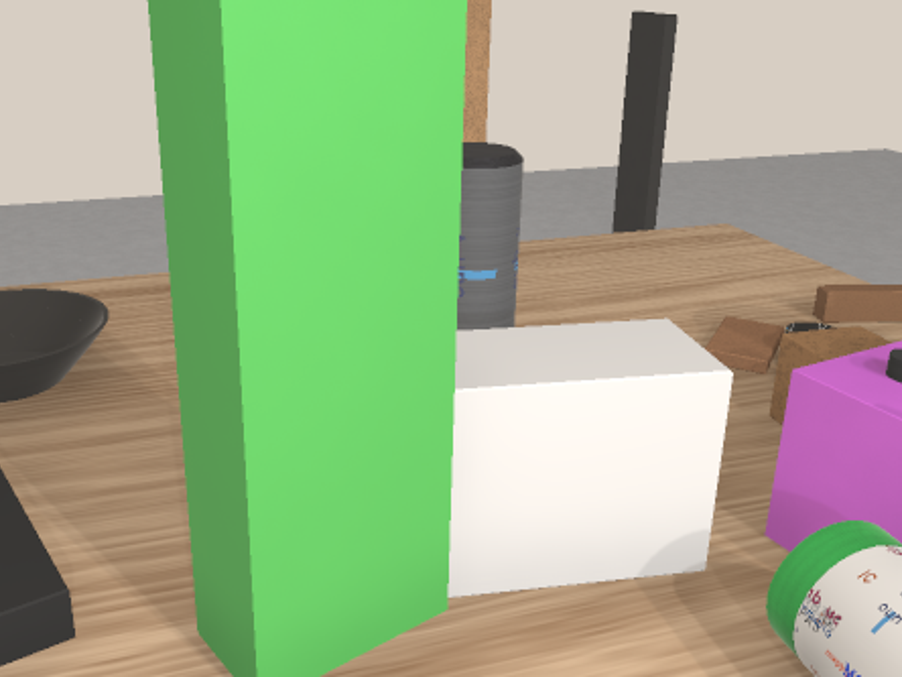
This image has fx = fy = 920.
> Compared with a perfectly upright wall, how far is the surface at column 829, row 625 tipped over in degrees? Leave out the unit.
21
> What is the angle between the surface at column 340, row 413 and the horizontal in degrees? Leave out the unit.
90
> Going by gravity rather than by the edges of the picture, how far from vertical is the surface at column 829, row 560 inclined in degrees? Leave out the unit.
56
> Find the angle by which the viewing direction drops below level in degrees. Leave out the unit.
23
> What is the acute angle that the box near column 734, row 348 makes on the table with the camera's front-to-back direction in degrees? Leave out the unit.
26
